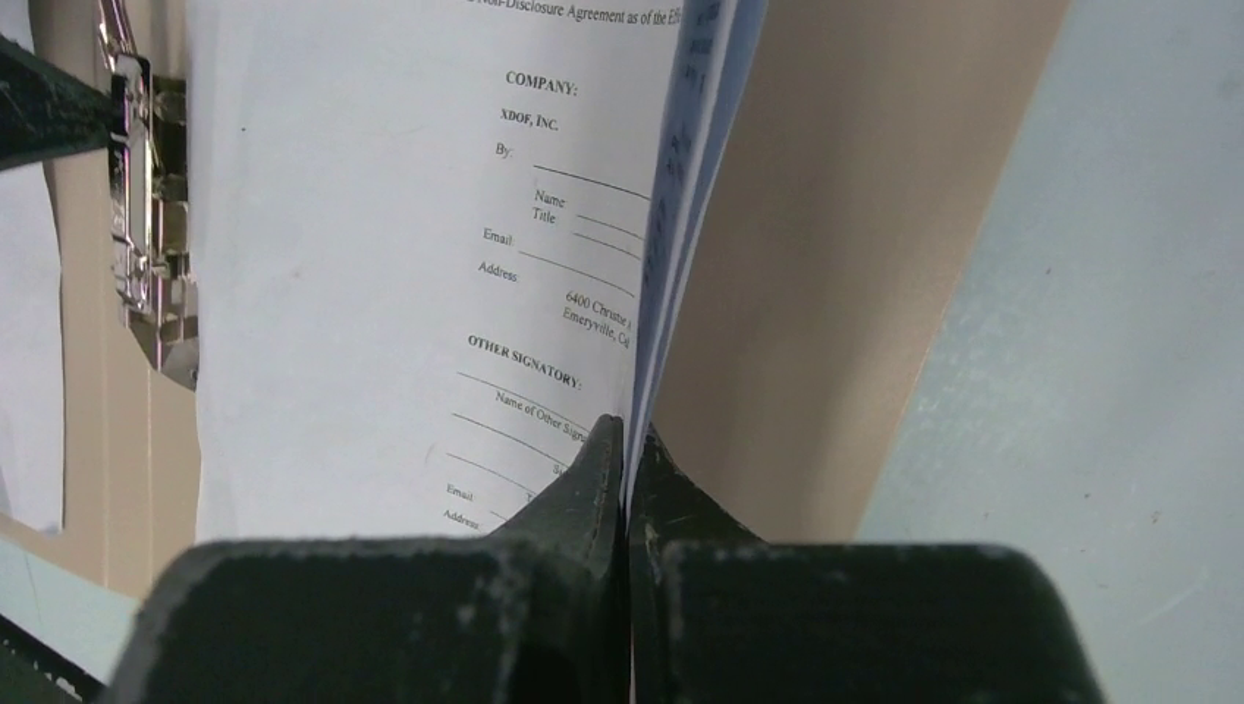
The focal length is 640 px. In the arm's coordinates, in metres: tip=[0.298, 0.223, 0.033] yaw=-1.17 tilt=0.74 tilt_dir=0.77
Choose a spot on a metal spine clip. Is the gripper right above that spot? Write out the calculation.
Metal spine clip: at (153, 275)
Going straight down, the gripper lands at: (645, 399)
Error right in the picture ≈ -0.150 m
Error up in the picture ≈ 0.029 m
Picture right, in the arm's axes = (cos(yaw), sin(yaw)) = (cos(-1.17), sin(-1.17)) = (0.390, -0.921)
Picture up, in the arm's axes = (-sin(yaw), cos(yaw)) = (0.921, 0.390)
Move = error right * picture right + error up * picture up = -0.150 * (0.390, -0.921) + 0.029 * (0.921, 0.390) = (-0.032, 0.149) m
Goal = tip + move = (0.298, 0.223) + (-0.032, 0.149) = (0.266, 0.372) m
Length of the move = sqrt((-0.032)^2 + 0.149^2) = 0.152 m
Lined up (within 0.02 m)? 0.152 >= 0.02, so no
